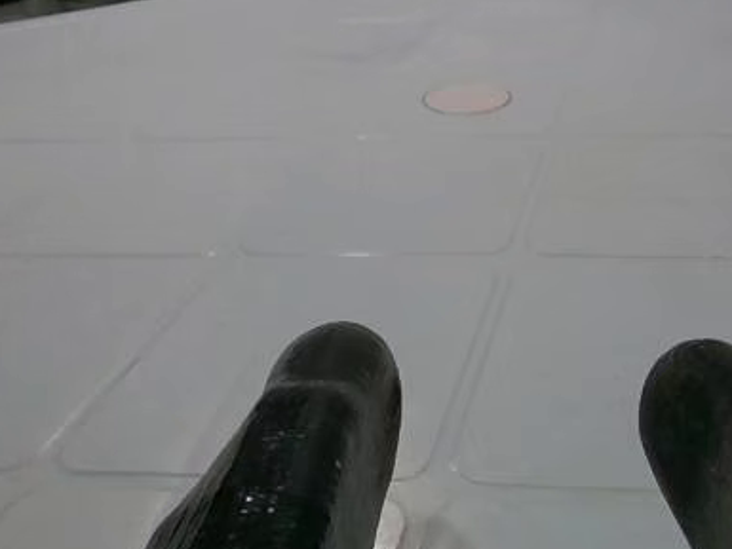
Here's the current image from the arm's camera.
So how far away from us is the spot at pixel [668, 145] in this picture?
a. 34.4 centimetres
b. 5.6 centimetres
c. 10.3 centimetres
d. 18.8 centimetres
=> a
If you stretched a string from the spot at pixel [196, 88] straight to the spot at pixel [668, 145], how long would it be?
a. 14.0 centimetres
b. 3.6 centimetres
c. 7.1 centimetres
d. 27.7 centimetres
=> d
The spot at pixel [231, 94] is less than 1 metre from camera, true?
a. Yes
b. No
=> a
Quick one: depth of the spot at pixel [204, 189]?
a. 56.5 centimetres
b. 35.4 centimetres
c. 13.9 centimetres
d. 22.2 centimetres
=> b
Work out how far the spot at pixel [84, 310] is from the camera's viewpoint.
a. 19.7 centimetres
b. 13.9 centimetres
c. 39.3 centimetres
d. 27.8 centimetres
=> d
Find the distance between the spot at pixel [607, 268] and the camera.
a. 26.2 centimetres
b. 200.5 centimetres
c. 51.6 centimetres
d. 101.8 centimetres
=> a
